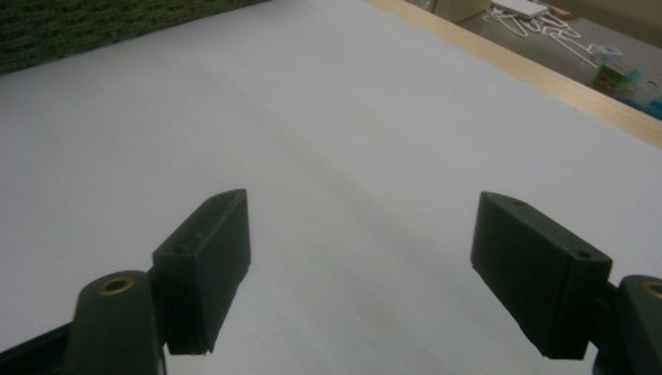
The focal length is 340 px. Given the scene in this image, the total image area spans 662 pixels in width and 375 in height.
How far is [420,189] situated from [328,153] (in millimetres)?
81

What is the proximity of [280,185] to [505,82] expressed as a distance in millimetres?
280

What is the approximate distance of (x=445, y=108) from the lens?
0.34 m

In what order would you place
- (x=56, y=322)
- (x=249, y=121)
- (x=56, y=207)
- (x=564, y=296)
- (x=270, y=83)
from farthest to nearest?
(x=270, y=83)
(x=249, y=121)
(x=56, y=207)
(x=56, y=322)
(x=564, y=296)

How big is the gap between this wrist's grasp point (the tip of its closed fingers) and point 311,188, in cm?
15.2

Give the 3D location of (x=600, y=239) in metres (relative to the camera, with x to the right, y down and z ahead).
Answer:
(0.199, 0.039, 0.248)

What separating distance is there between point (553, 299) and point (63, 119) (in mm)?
369

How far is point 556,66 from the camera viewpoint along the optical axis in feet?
5.45

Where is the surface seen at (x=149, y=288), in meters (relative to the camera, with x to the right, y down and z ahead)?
(-0.034, 0.019, 0.063)

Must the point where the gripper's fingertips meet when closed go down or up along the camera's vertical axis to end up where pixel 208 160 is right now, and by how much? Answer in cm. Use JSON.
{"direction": "up", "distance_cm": 2.9}

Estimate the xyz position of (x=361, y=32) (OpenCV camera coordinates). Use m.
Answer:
(0.039, -0.195, 0.425)

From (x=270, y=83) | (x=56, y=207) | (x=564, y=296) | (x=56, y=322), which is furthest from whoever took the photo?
(x=270, y=83)

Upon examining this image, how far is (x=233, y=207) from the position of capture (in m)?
0.09

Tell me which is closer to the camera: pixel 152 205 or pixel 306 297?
pixel 306 297

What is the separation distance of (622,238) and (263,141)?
0.29m

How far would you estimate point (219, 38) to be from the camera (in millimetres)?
395

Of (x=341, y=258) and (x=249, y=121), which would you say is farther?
(x=249, y=121)

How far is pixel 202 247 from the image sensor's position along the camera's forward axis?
6.9cm

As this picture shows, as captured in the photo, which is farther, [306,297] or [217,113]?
[217,113]

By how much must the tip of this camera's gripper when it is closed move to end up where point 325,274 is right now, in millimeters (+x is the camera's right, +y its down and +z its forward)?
(-12, 49, 107)

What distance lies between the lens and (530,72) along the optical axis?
1.392 feet

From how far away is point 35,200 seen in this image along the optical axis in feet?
0.79

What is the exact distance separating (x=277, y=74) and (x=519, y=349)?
31.4cm

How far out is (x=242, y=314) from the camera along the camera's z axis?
20.0 cm

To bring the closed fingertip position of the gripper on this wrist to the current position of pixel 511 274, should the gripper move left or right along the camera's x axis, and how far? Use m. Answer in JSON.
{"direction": "right", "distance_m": 0.036}

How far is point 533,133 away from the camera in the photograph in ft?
1.05

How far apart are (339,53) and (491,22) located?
6.330ft
